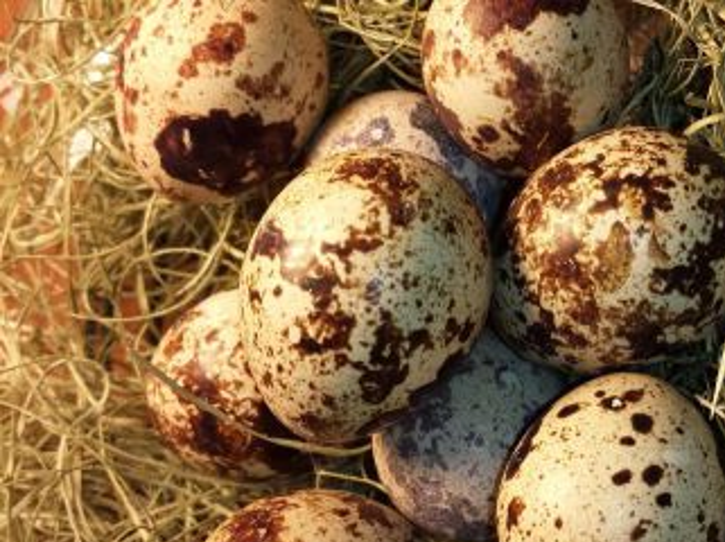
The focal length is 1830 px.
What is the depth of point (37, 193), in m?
0.24
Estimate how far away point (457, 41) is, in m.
0.20
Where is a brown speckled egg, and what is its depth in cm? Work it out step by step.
Pixel: (360, 290)
Edge pixels: (290, 427), (427, 161)
Size in pixels = √((427 − 290)² + (427 − 161)²) = 299 px
Real size ≈ 3.1 cm
Distance = focal length × real size / size in pixels = 1830 × 3.1 / 299 = 19.0 cm
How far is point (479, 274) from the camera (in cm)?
19.4
